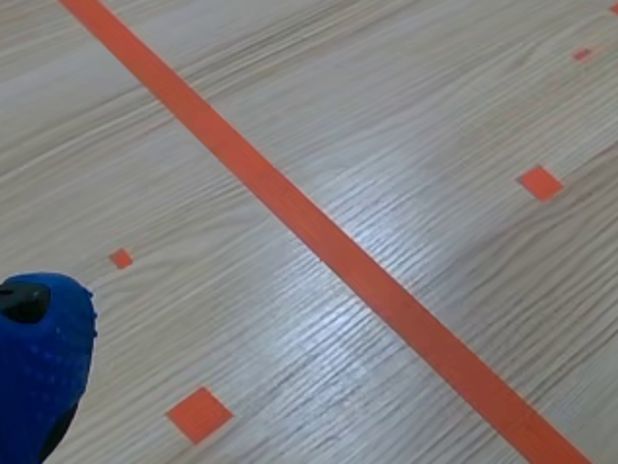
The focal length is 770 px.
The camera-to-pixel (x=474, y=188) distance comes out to 400 mm.
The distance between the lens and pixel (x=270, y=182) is 396 mm.
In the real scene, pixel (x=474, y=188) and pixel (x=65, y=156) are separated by 213 mm, point to point.
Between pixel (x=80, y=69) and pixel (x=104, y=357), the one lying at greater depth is pixel (x=80, y=69).
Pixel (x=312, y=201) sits 390 mm from the camera.
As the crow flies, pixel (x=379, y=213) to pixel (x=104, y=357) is 149 mm.
